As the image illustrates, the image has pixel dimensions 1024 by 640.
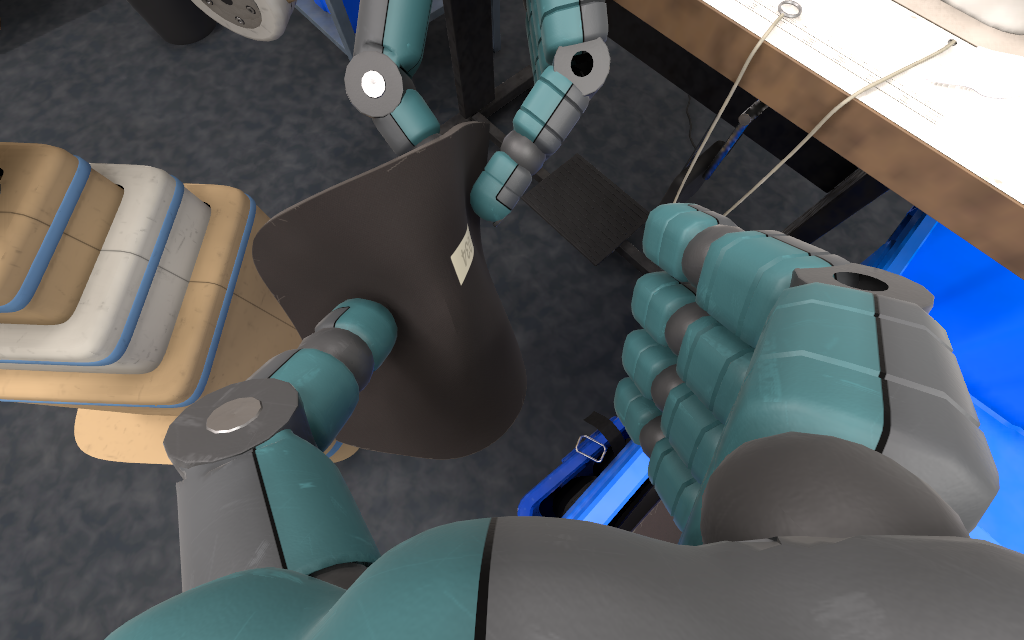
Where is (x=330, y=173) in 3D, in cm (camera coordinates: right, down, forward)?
(-54.4, -43.9, 116.3)

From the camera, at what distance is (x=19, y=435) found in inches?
36.21

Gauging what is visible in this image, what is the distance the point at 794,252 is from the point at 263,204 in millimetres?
1338

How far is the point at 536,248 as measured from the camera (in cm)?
108.5

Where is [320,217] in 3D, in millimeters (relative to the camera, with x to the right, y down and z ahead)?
(-71, -38, 143)

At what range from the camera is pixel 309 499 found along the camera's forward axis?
8.5 cm

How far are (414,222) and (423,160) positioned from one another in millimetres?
23

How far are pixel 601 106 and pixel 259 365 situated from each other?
1205 millimetres

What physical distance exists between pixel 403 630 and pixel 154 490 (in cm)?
123.3

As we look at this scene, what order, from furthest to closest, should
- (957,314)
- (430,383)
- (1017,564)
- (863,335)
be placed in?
(957,314)
(430,383)
(863,335)
(1017,564)

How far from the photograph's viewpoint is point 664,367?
15.7 centimetres

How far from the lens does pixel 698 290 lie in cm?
12.1

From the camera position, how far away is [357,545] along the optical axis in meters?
0.081

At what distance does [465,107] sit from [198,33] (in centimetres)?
101.6

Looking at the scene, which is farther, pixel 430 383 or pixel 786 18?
pixel 786 18

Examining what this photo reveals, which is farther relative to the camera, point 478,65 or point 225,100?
point 225,100

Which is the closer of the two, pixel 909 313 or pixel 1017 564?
pixel 1017 564

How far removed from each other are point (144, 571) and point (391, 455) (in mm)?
558

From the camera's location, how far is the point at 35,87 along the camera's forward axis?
1.267 meters

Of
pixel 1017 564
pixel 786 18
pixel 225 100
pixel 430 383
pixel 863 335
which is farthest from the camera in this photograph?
pixel 225 100

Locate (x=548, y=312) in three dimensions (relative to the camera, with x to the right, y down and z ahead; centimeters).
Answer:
(9.6, -2.0, 102.4)

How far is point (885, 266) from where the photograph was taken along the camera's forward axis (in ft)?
1.481

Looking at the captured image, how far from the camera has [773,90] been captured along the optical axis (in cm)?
30.1
